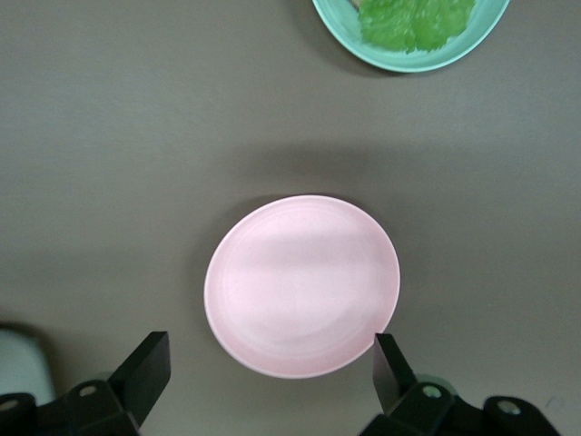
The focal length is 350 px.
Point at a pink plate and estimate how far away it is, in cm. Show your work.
Location: (301, 291)
Edge pixels: (232, 356), (371, 217)
Span in pixels = sqrt((371 - 232)^2 + (356 - 217)^2) = 197 px
True span ≈ 19.7 cm
Depth = focal length * true span / span in pixels = 350 * 19.7 / 197 = 35.0 cm
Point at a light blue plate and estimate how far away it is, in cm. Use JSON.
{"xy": [338, 14], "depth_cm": 30.3}
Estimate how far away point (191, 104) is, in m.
0.319
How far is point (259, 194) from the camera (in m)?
0.349
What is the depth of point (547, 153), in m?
0.379
